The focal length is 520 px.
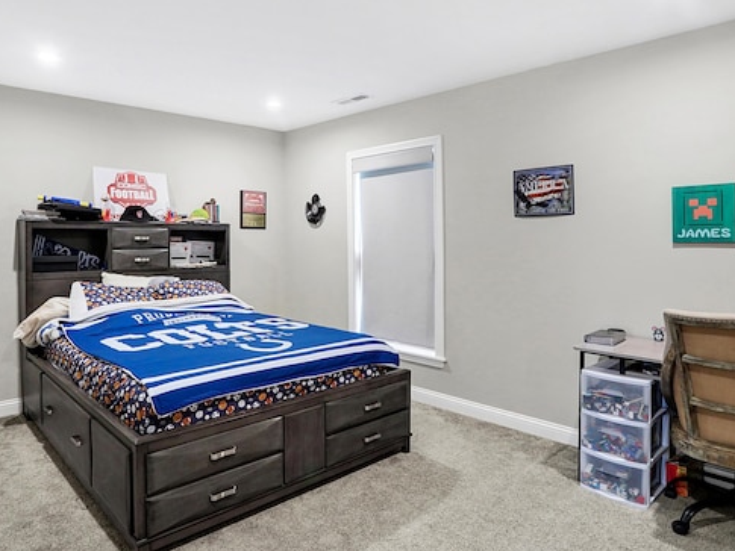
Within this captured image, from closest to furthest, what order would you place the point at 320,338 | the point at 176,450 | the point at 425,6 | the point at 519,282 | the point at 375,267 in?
the point at 176,450, the point at 425,6, the point at 320,338, the point at 519,282, the point at 375,267

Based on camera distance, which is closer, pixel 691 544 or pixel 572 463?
pixel 691 544

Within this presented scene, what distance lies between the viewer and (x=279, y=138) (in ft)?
18.1

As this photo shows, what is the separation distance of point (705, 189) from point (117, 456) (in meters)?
3.23

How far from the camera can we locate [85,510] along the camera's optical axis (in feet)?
8.29

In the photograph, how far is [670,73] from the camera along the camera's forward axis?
2.98 m

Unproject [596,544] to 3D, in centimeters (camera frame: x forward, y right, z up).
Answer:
(233, 100, -118)

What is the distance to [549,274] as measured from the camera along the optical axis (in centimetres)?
354

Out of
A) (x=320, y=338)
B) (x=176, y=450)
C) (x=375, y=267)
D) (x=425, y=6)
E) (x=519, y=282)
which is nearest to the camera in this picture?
(x=176, y=450)

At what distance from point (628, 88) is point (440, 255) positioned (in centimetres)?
170

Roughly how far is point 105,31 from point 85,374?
6.17 ft

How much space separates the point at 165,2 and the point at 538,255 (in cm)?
270

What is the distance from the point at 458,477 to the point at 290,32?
2684mm

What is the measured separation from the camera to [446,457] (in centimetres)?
322

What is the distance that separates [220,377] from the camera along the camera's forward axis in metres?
2.36

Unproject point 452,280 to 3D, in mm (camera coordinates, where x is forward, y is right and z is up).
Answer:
(4104, 662, -40)

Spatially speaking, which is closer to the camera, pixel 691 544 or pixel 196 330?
pixel 691 544

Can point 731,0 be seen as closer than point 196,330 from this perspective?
Yes

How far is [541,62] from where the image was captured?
11.2ft

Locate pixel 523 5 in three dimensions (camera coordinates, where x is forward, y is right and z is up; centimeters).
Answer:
(260, 78, 136)

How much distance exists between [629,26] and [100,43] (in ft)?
9.88

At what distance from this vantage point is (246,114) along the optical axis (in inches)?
187

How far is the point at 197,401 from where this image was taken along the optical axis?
2.26 m
